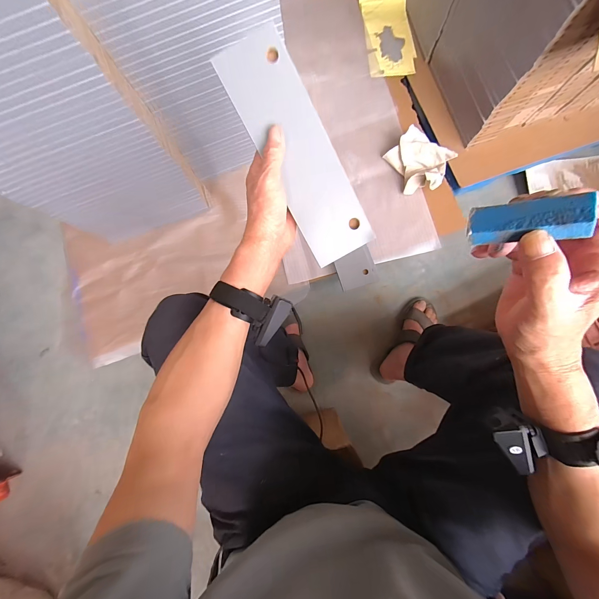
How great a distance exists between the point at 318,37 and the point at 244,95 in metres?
0.66

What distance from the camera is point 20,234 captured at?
877 millimetres

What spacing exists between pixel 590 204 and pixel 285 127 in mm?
289

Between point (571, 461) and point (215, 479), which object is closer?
point (571, 461)

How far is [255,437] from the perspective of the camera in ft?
1.24

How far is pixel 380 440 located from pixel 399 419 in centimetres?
7.9

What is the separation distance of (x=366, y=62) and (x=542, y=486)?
37.53 inches

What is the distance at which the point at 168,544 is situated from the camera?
19.6cm

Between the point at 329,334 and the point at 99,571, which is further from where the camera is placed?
the point at 329,334

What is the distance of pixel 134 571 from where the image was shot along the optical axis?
176mm

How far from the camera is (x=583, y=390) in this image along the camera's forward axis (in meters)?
0.24

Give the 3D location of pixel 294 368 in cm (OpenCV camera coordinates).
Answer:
(-1.2, 16.3, 64.1)

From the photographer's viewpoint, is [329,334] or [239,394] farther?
[329,334]

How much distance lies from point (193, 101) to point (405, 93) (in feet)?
1.82

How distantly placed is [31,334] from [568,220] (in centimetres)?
124.2

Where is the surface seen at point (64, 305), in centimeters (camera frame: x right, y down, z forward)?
(-71.8, 1.7, 83.8)

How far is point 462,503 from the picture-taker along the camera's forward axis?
1.187 ft

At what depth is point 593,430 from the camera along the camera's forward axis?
23.9 centimetres

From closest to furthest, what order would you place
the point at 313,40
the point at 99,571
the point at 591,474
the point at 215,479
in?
1. the point at 99,571
2. the point at 591,474
3. the point at 215,479
4. the point at 313,40

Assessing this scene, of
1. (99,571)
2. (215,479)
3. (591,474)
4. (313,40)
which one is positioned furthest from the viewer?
(313,40)

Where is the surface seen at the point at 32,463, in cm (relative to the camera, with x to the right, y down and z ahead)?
(-79.1, 48.5, 81.1)

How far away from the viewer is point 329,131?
75.2 cm

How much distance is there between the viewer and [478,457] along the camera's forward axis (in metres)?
0.36
